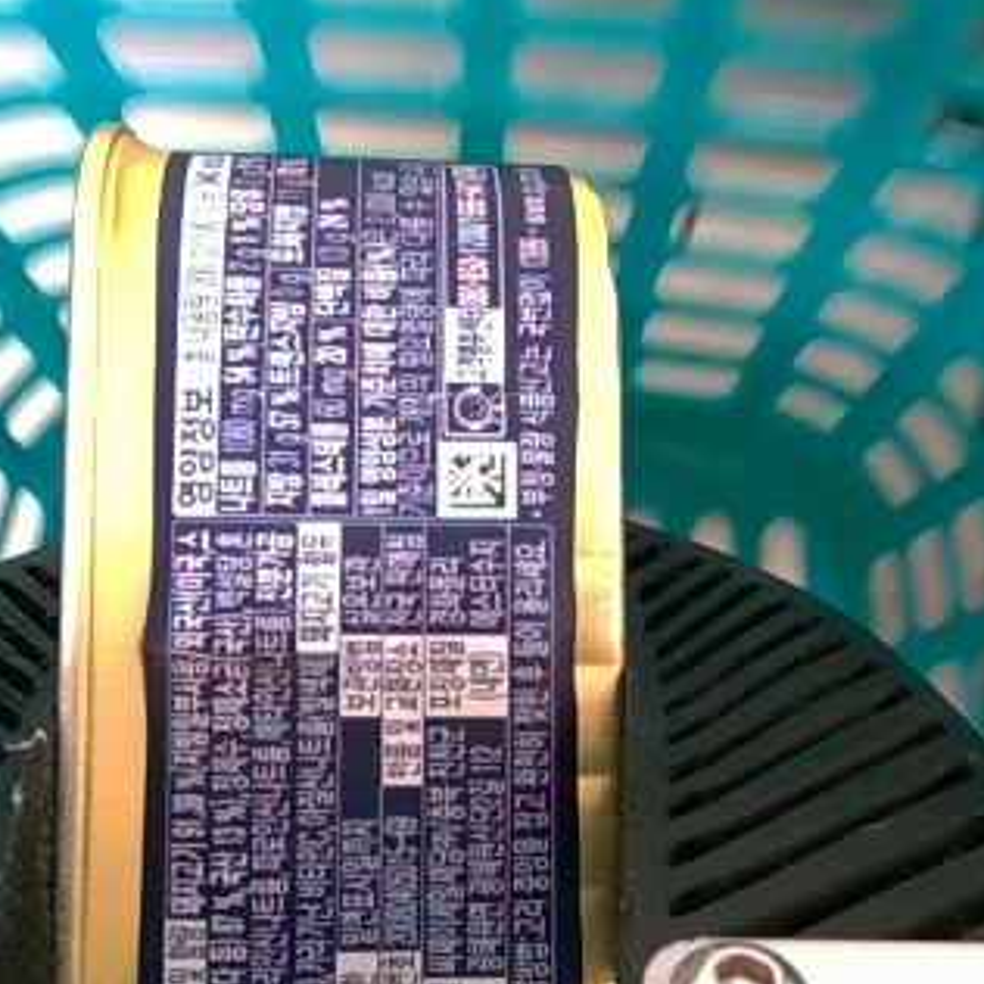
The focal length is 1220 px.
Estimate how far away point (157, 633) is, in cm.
10.3
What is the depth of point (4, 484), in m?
0.268
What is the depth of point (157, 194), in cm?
10.9
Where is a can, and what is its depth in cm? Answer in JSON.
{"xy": [344, 621], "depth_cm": 10.5}
